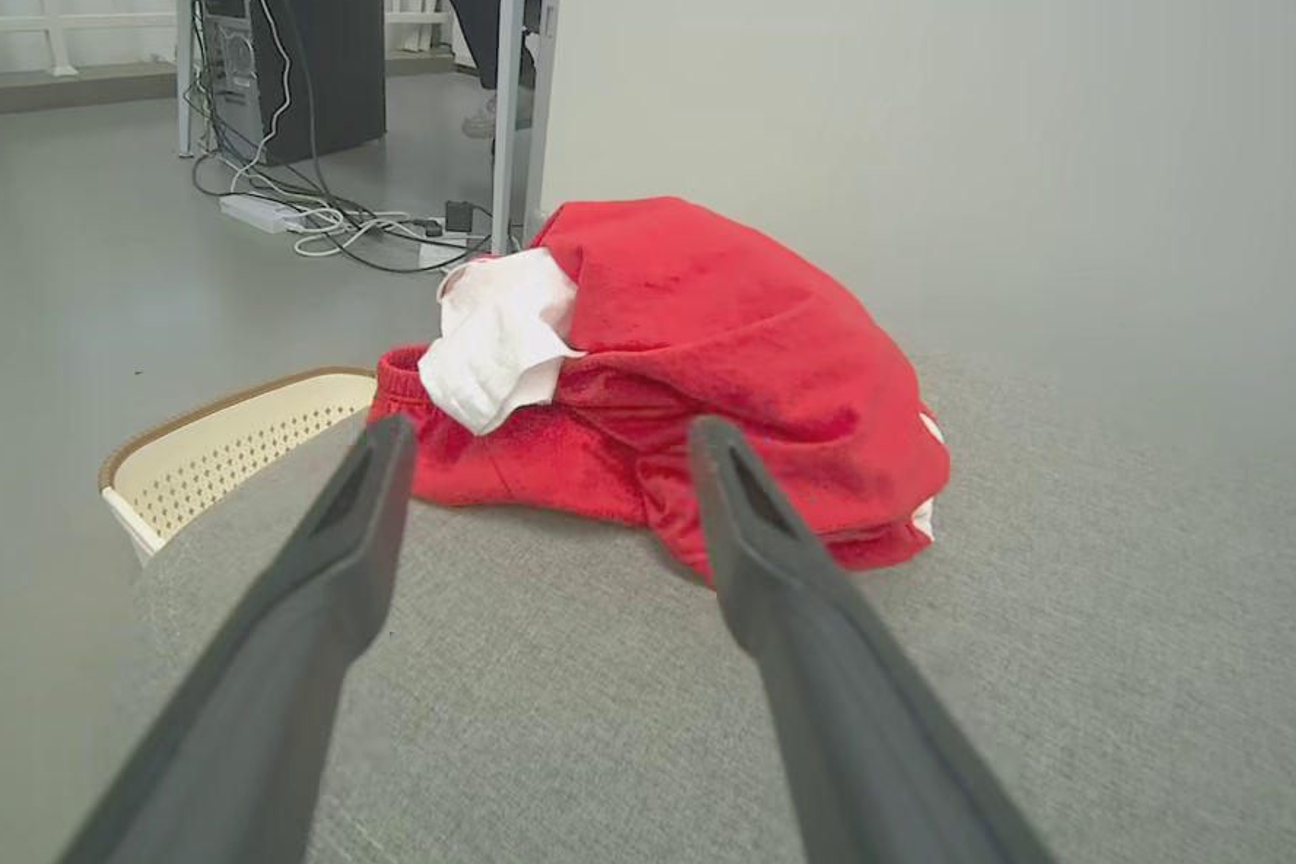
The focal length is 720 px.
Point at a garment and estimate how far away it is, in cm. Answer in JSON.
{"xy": [693, 352], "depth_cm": 24.7}
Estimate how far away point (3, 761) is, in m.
0.565
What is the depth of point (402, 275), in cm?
135.4
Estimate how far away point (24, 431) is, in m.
0.927
